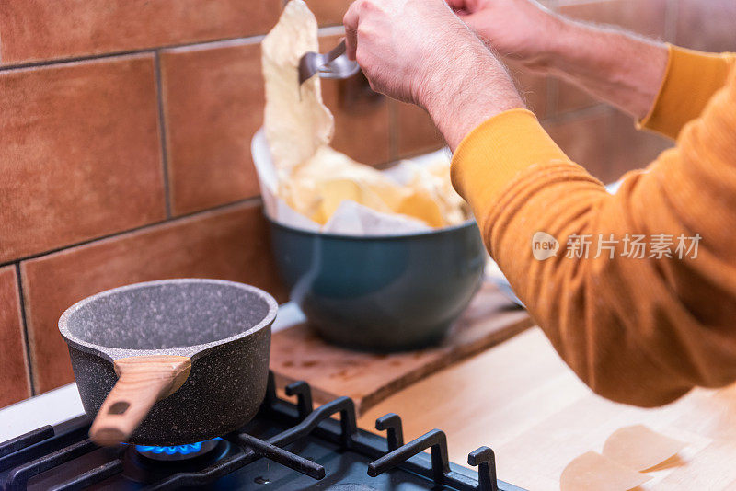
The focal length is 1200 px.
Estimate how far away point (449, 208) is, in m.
1.380
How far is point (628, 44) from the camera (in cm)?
133.2
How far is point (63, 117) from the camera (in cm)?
122.7
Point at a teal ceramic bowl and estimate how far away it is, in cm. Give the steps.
Location: (382, 282)
Endpoints: (284, 280), (479, 284)
Apparent size = sqrt((479 - 284)^2 + (284 - 280)^2) = 195 px
Physical size ≈ 21.4 cm
Distance = focal length * physical size / apparent size = 1200 * 21.4 / 195 = 131.7 cm
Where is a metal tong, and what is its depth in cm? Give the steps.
Location: (327, 64)
Endpoints: (299, 68), (355, 62)
Apparent size = sqrt((355 - 299)^2 + (68 - 62)^2) = 56 px
Physical size ≈ 5.9 cm
Distance = focal length * physical size / apparent size = 1200 * 5.9 / 56 = 126.4 cm
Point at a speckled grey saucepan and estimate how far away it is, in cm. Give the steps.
Location: (169, 359)
Endpoints: (75, 372), (269, 345)
Apparent size = sqrt((269 - 75)^2 + (372 - 345)^2) = 196 px
Physical size ≈ 17.3 cm
Distance = focal length * physical size / apparent size = 1200 * 17.3 / 196 = 105.9 cm
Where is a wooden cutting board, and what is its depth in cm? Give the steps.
Location: (394, 366)
Endpoints: (276, 379), (532, 322)
Apparent size = sqrt((532 - 276)^2 + (379 - 322)^2) = 262 px
Physical size ≈ 29.6 cm
Distance = focal length * physical size / apparent size = 1200 * 29.6 / 262 = 135.6 cm
